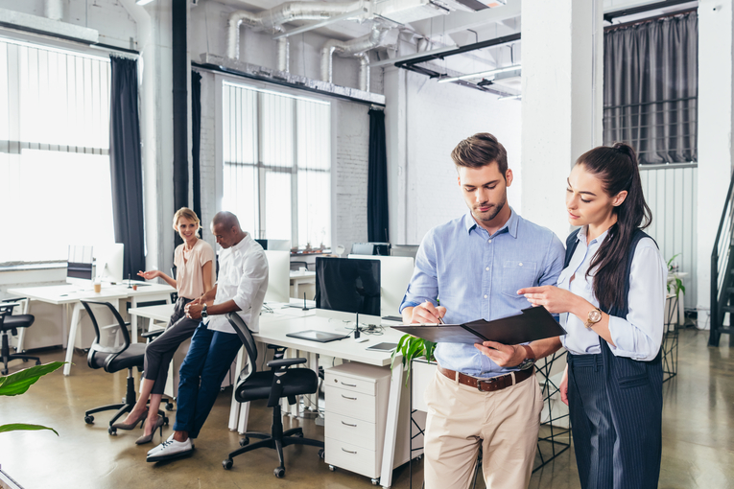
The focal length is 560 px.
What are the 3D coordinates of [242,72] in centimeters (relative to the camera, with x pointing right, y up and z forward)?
(-163, 226, 746)

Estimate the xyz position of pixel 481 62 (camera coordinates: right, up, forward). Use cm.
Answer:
(226, 359, 1103)

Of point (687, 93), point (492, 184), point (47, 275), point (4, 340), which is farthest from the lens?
point (687, 93)

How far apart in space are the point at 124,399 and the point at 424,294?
335 centimetres

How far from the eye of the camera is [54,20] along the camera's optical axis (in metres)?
6.06

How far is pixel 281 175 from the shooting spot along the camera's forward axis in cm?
852

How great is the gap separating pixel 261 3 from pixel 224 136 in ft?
6.11

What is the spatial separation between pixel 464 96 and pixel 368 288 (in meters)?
8.26

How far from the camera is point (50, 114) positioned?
652 centimetres

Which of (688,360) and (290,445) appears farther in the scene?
(688,360)

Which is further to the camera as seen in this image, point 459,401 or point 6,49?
point 6,49

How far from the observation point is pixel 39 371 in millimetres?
1416

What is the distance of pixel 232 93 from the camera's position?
786 centimetres

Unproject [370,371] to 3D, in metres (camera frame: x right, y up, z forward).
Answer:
(0.02, -0.70, 3.12)

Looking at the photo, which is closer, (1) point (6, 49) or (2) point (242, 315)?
(2) point (242, 315)

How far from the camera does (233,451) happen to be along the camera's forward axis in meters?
3.30

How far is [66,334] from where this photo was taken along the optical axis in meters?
6.24

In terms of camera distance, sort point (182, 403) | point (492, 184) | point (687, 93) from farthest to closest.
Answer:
point (687, 93) → point (182, 403) → point (492, 184)

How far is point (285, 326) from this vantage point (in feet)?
12.8

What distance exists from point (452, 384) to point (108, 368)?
2.90 m

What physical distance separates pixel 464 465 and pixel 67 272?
544 centimetres

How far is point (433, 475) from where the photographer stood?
163cm

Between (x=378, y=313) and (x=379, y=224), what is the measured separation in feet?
20.1
